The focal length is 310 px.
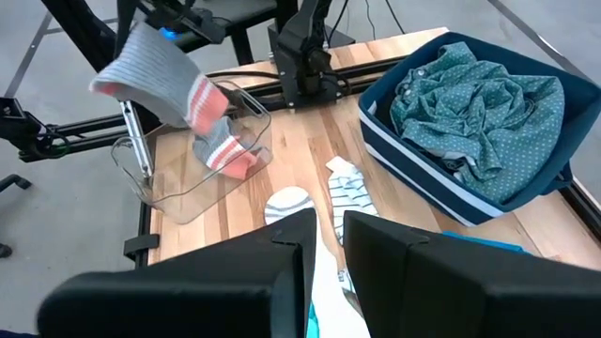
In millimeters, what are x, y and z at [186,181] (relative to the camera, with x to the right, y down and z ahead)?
(-229, 22, 606)

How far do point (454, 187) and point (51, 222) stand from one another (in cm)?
192.6

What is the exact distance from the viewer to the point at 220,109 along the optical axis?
43.9cm

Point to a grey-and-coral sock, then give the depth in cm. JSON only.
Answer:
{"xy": [161, 69], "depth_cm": 37.0}

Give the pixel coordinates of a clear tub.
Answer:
(188, 203)

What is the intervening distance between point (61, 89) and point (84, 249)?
1.44 meters

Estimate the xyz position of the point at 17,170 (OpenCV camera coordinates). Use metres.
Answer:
(-1.695, -0.003, 1.804)

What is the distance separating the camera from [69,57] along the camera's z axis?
2.48 meters

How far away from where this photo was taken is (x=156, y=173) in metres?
0.62

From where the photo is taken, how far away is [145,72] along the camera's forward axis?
14.10 inches

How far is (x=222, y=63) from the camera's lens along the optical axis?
203.5 cm

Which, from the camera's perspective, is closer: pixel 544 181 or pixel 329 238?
pixel 544 181

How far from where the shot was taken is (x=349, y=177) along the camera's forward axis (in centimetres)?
55.9

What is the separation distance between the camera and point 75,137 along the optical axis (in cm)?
69.8

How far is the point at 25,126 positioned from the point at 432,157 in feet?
2.58

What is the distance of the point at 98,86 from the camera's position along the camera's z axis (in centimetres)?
35.2

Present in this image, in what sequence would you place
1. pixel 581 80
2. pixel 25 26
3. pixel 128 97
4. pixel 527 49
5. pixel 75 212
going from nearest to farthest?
pixel 128 97 < pixel 581 80 < pixel 75 212 < pixel 527 49 < pixel 25 26

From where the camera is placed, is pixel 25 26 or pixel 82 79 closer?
pixel 82 79

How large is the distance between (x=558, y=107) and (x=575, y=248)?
0.22 m
